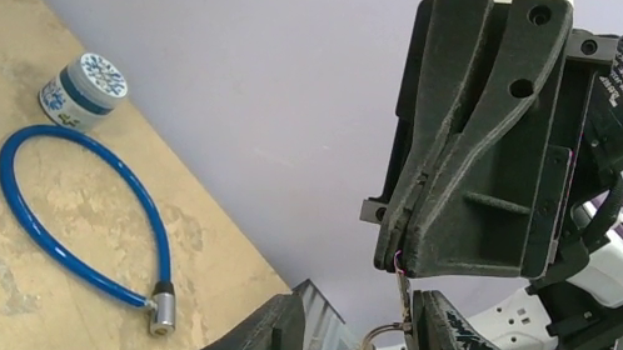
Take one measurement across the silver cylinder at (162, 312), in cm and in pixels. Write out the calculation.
True span ≈ 4.4 cm
Opposite edges: (162, 293), (162, 335)
Apparent span = 335 − 293 = 42 px
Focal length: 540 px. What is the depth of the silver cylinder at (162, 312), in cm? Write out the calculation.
Depth = focal length × true span / apparent span = 540 × 4.4 / 42 = 56.6 cm
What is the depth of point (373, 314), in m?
0.891
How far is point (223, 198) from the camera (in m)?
0.830
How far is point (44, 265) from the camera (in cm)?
48.7
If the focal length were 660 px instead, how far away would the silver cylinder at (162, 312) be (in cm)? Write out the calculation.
Depth = focal length × true span / apparent span = 660 × 4.4 / 42 = 69.1 cm
